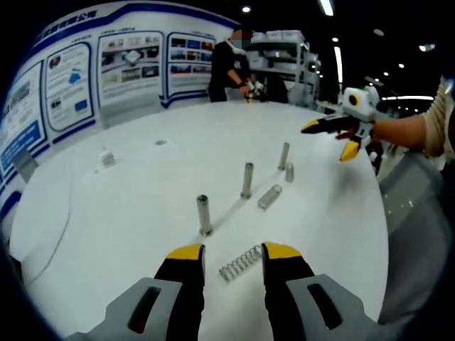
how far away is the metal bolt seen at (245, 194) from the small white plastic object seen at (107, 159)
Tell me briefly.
Looks like 33.1 cm.
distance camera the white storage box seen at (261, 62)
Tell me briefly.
The white storage box seen at (261, 62) sits about 210.2 cm away.
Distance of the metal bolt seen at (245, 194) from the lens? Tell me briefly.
Maybe 22.9 cm.
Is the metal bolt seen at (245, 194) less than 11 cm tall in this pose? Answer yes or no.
yes
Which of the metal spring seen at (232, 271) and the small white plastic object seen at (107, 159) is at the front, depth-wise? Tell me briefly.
It's the metal spring.
